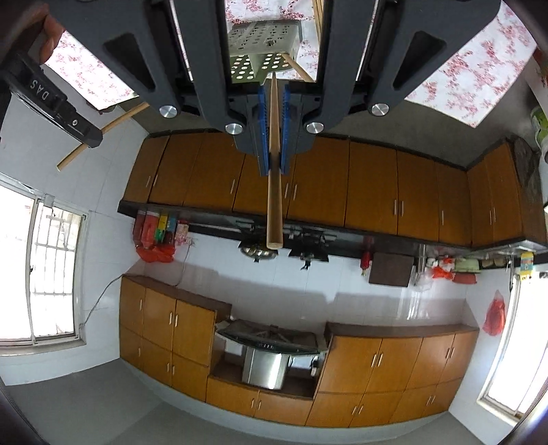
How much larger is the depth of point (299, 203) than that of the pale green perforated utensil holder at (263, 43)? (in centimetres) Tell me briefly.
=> Looks like 115cm.
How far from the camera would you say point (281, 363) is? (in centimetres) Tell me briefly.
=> 139cm, roughly.
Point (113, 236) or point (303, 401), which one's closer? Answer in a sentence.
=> Pretty sure it's point (303, 401).
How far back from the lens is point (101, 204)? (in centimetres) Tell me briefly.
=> 138cm, roughly.
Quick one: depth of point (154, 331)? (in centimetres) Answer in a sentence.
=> I'd say 151cm.
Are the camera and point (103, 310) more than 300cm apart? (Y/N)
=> N.
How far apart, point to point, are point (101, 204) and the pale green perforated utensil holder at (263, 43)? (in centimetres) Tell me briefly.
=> About 188cm.
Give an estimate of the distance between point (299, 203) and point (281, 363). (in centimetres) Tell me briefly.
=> Around 123cm.
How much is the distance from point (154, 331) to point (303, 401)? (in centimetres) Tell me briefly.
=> Around 143cm, point to point.
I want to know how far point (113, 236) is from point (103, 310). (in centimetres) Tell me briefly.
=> ~75cm
